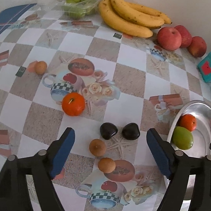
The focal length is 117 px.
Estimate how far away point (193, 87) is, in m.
0.265
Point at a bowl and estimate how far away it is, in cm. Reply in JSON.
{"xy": [200, 108], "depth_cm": 21.8}
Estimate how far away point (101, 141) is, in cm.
16.3
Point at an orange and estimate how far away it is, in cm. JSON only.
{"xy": [73, 104], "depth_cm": 16.5}
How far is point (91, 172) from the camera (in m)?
0.157
